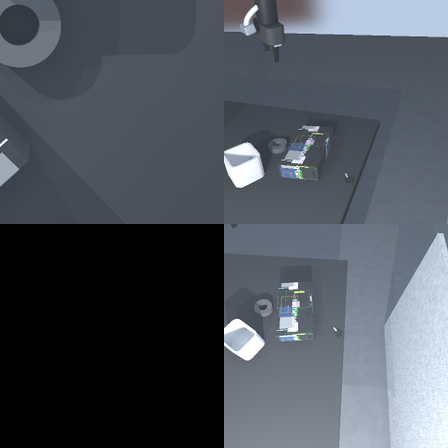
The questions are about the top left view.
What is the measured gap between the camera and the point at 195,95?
432 millimetres

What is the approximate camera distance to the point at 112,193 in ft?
1.438

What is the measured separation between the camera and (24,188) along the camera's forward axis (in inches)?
16.58

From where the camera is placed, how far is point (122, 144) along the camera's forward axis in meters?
0.430

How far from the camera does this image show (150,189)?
445mm

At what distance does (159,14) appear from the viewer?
0.410m
